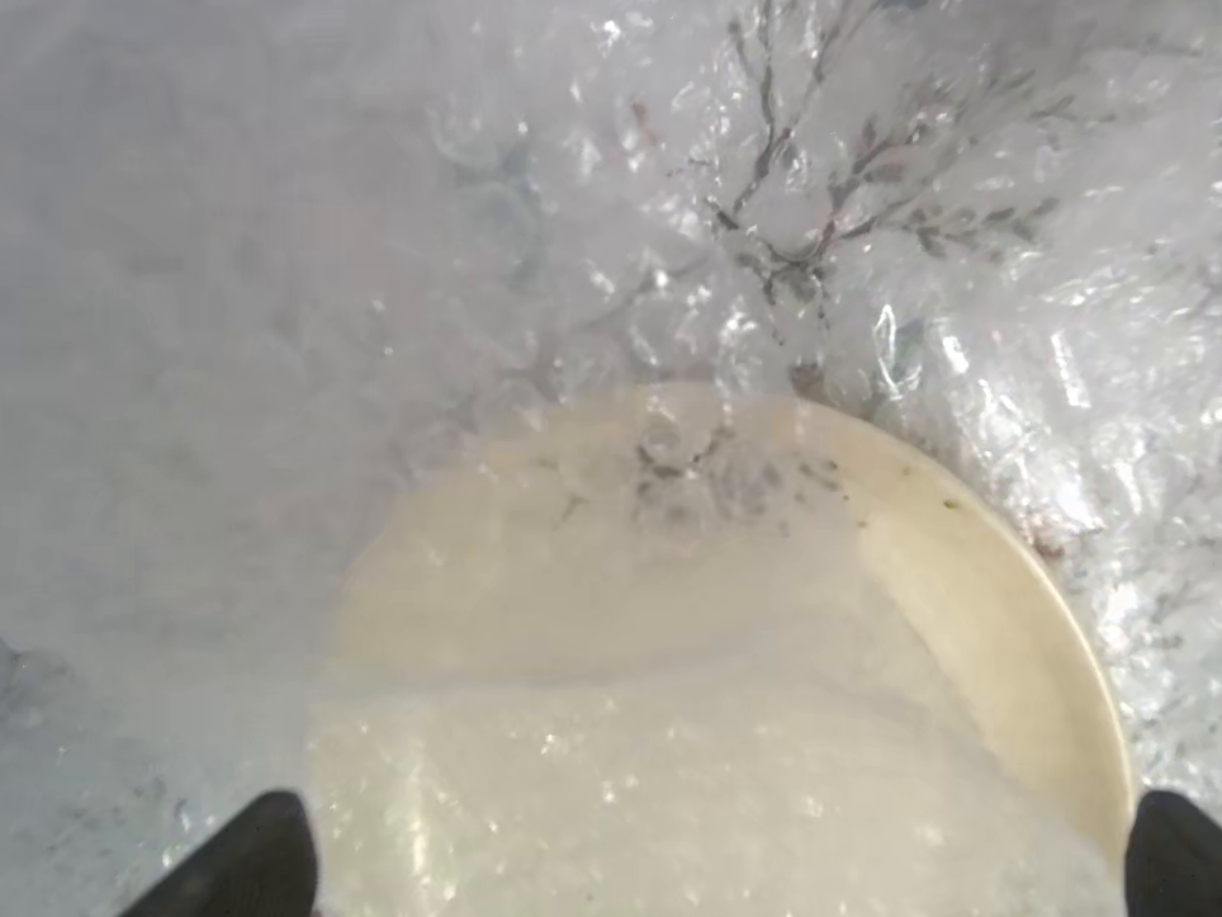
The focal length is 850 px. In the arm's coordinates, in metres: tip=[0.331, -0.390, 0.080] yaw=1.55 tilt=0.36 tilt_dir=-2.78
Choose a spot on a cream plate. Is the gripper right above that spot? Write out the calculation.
Cream plate: at (735, 600)
Going straight down, the gripper lands at: (785, 584)
Offset right in the picture ≈ -0.009 m
Offset up in the picture ≈ -0.003 m
Picture right, in the arm's axes = (cos(yaw), sin(yaw)) = (cos(1.55), sin(1.55)) = (0.021, 1.000)
Picture up, in the arm's axes = (-sin(yaw), cos(yaw)) = (-1.000, 0.021)
Move = offset right · picture right + offset up · picture up = -0.009 · (0.021, 1.000) + (-0.003) · (-1.000, 0.021) = (0.003, -0.009) m
New position = tip + move = (0.331, -0.390) + (0.003, -0.009) = (0.334, -0.399) m
Distance to move = √(0.003² + (-0.009)²) = 0.009 m
Lined up (within 0.02 m)? 0.009 < 0.02, so yes
